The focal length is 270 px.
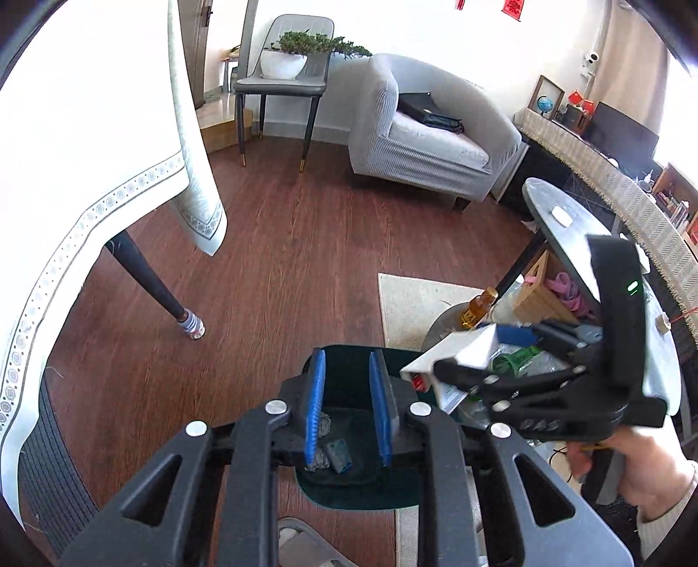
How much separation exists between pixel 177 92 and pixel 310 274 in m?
0.64

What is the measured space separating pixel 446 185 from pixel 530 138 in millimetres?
856

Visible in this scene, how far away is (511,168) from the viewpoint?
134.8 cm

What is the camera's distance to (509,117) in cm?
126.7

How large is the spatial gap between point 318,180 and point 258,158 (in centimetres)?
37.0

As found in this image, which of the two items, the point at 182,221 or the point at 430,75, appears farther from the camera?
the point at 430,75

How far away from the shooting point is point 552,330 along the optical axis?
0.549 ft

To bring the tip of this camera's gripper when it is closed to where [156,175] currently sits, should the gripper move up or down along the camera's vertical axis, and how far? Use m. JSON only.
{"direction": "up", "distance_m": 0.157}

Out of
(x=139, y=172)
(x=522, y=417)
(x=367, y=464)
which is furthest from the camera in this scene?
(x=367, y=464)

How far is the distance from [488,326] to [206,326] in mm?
642

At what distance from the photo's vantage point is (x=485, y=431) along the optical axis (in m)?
0.06

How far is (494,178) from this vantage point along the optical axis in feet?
3.43

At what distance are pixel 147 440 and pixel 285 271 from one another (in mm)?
615

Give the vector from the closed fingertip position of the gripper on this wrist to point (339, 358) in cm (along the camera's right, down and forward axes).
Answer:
(-1.0, 6.7, 25.3)

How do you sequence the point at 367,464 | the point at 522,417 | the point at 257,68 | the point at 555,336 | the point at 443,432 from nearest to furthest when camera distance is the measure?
the point at 443,432 < the point at 522,417 < the point at 555,336 < the point at 367,464 < the point at 257,68

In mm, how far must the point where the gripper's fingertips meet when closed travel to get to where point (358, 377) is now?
336

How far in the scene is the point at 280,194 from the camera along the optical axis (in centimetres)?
104.2

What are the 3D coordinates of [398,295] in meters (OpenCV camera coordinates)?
(0.158, 0.019, 0.818)

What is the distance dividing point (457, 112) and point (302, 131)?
0.92m

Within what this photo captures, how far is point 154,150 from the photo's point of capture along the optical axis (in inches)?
7.86

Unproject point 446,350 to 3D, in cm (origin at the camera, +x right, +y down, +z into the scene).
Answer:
(7.5, 4.6, 18.7)

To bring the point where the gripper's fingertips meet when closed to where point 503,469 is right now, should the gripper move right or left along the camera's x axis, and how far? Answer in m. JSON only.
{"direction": "right", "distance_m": 0.040}

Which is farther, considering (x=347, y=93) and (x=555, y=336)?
(x=347, y=93)

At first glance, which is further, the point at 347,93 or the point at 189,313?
the point at 347,93

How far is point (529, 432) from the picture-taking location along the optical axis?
10.0cm

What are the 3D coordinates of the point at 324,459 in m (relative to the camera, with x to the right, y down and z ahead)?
(-0.045, 0.342, 0.457)

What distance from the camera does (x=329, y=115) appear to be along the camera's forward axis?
135.1 centimetres
